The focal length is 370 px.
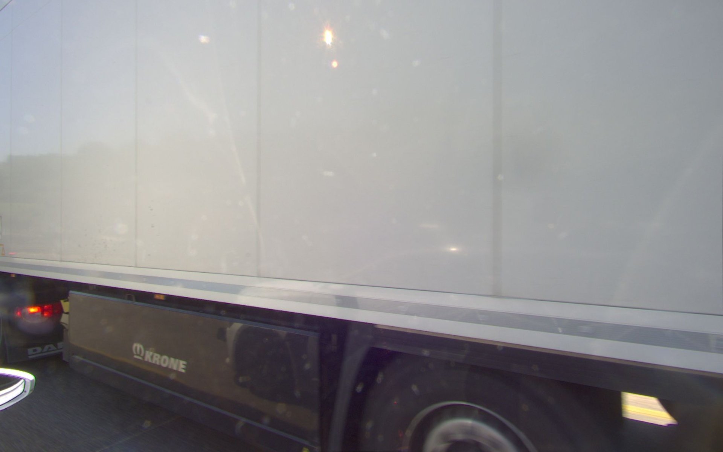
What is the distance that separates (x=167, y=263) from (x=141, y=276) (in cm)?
24

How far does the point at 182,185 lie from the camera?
7.48 feet

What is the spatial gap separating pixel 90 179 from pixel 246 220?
1.76 metres

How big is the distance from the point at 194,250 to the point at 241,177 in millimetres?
556

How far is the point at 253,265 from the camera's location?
195 cm

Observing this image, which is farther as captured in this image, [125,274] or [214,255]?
[125,274]

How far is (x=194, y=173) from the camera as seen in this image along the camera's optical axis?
2218 mm

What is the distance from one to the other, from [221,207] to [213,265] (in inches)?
12.5

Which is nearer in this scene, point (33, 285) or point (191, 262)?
point (191, 262)

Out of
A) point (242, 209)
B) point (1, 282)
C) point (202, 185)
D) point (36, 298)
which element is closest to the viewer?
point (242, 209)

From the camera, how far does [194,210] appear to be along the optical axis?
222 centimetres

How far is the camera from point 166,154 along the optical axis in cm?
235

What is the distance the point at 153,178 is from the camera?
2416 mm

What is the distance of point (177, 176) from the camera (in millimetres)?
2304

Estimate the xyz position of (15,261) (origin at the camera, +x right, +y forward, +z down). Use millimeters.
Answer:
(-3449, 3682, 276)

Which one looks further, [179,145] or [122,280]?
[122,280]

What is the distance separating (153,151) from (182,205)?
46 cm

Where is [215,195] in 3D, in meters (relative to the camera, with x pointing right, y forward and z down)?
(-0.83, 2.11, -0.21)

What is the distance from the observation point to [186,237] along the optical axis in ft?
7.35

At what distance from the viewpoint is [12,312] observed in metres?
3.72

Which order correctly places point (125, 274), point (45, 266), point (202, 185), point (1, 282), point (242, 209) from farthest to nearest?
point (1, 282), point (45, 266), point (125, 274), point (202, 185), point (242, 209)

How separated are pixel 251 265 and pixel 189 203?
0.64m

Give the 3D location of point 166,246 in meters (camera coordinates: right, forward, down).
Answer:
(-1.24, 2.34, 0.09)
